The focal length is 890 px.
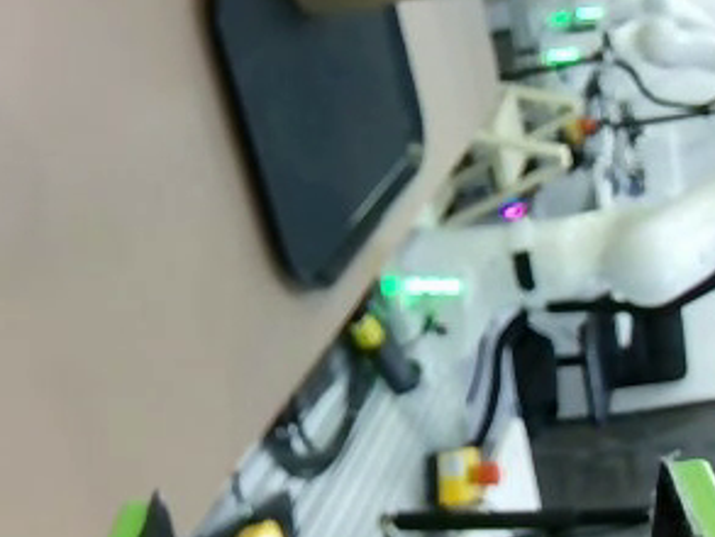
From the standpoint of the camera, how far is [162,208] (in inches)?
19.60

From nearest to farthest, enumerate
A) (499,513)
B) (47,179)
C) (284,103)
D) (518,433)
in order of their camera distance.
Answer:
(47,179) → (284,103) → (499,513) → (518,433)

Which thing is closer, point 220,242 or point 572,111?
point 220,242

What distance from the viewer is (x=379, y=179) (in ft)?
2.615

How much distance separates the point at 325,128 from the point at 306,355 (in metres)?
0.184

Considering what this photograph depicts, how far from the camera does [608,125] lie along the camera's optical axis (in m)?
2.717

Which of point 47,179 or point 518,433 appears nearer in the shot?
point 47,179

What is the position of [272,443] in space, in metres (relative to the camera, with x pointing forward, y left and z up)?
(0.878, 0.085, -0.175)

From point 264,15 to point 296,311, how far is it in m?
0.213

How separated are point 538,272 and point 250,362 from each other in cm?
64.5

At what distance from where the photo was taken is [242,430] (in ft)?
1.835

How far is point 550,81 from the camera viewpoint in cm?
264.2

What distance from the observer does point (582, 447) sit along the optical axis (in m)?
3.666

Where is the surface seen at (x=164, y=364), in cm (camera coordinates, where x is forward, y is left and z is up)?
(49.0, 10.8, -5.5)

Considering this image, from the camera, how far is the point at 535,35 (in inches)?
108.84

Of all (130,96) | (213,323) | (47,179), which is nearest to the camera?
(47,179)

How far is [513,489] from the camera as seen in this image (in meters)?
1.373

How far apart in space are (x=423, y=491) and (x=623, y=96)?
6.487 ft

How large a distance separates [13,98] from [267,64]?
255 mm

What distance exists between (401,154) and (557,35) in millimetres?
2091

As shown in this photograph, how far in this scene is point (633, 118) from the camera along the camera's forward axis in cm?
279.2

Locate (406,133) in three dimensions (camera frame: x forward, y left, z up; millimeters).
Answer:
(869, -48, 133)

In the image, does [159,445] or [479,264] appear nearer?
[159,445]
